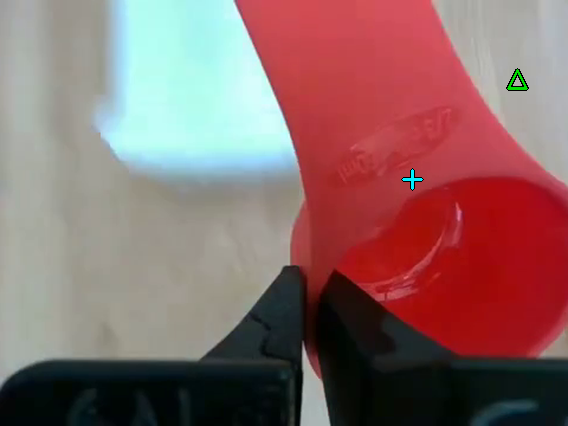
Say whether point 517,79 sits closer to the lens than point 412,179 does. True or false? false
